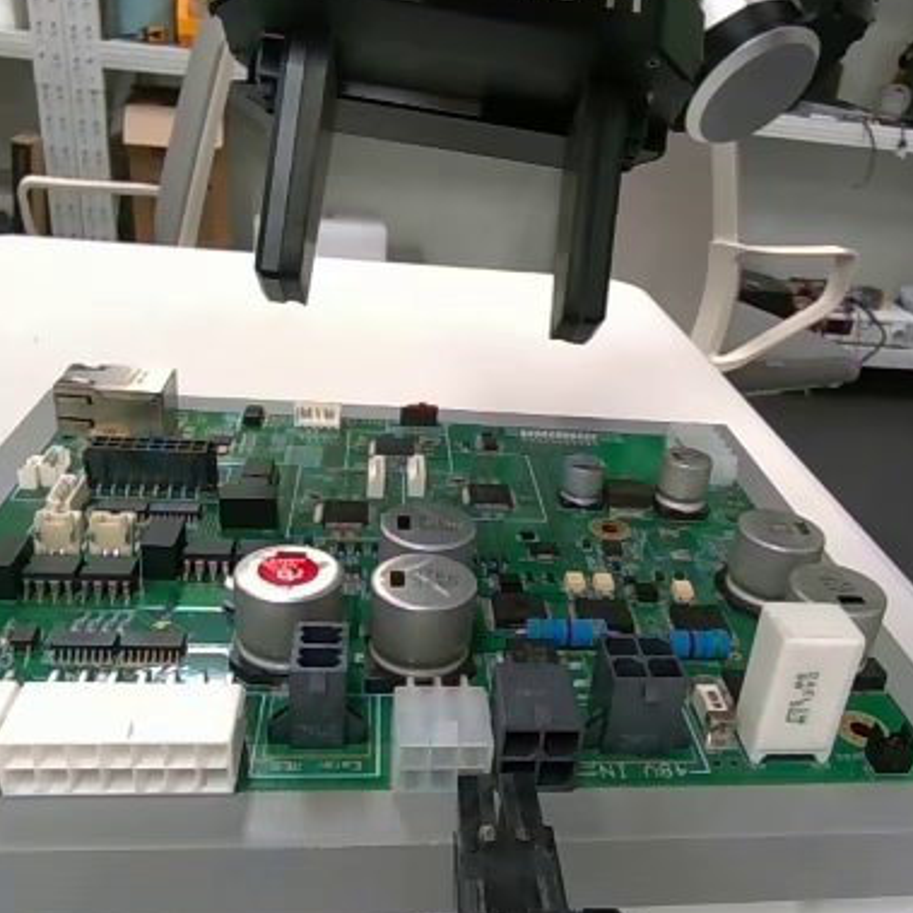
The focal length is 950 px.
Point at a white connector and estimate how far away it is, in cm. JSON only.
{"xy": [446, 735], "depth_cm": 13.7}
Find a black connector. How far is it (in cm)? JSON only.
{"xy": [538, 714], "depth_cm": 13.9}
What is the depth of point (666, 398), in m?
0.79
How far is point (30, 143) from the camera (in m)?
2.48
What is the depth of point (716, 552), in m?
0.21
